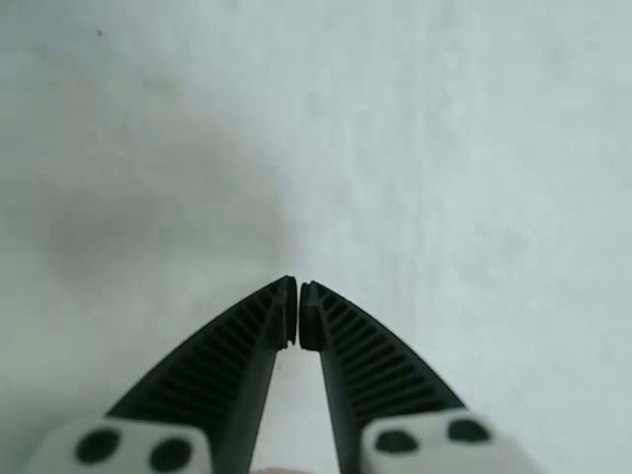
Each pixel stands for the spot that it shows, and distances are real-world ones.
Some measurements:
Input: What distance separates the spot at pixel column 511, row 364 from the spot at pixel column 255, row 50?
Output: ~127 mm
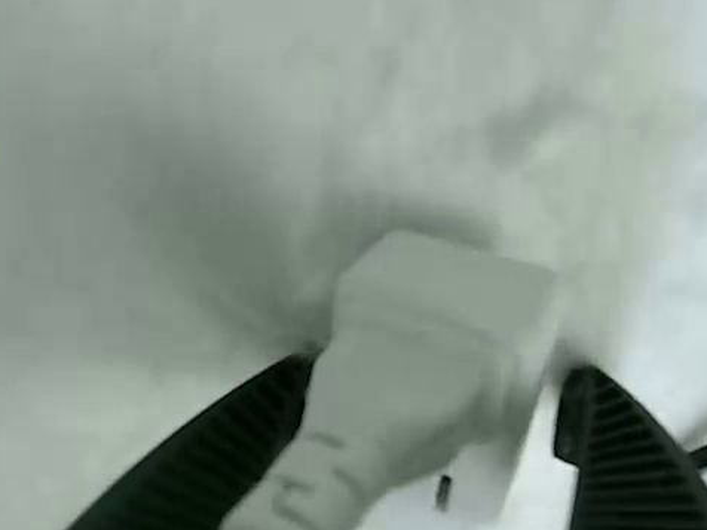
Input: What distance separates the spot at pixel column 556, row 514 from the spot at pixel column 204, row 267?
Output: ~92 mm
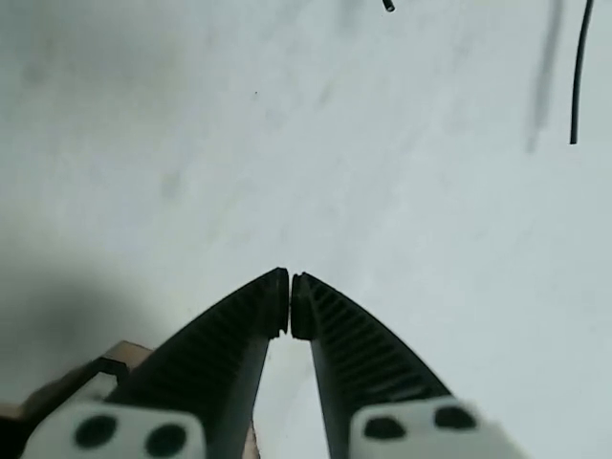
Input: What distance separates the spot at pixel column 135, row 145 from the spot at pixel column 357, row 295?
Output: ~146 mm
